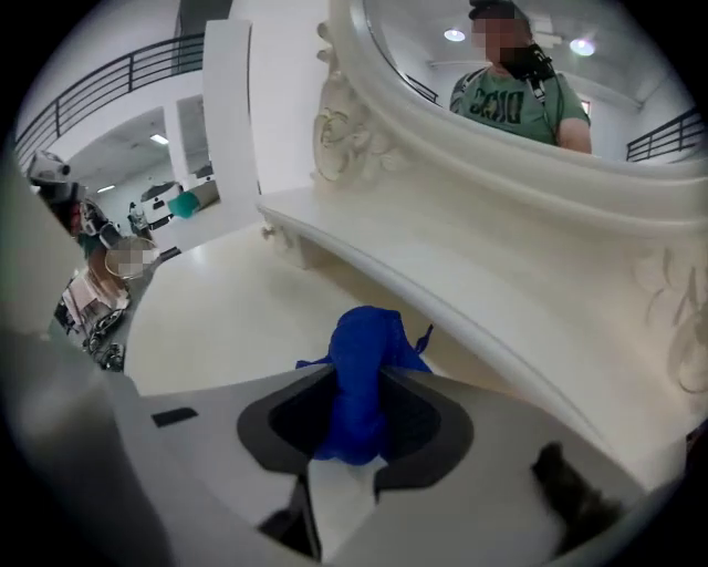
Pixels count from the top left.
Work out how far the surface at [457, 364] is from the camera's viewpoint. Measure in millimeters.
Maybe 139 mm.
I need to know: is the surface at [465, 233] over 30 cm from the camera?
no
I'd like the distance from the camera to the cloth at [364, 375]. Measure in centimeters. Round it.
Close to 9 cm.
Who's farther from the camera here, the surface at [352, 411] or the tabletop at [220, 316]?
I'd go with the tabletop at [220, 316].
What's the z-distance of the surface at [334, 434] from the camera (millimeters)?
Maybe 79 mm.
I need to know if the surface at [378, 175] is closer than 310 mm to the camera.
yes
